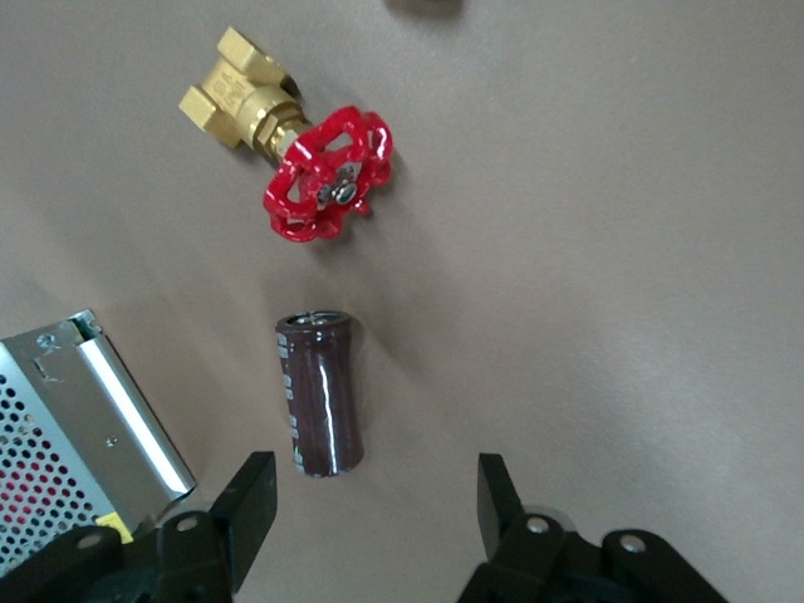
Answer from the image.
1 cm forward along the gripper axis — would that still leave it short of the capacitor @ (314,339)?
yes
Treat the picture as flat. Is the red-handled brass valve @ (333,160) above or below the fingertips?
In the picture, the red-handled brass valve @ (333,160) is above the fingertips.
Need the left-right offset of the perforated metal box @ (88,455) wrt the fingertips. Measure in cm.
Estimate: 11.8 cm left.
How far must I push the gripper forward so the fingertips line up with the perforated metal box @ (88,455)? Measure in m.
0.031 m in the pointing direction.
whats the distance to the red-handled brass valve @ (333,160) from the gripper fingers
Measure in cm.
It's 10.9 cm.
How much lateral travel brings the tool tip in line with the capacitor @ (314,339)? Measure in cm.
Best guess: 2.4 cm left.
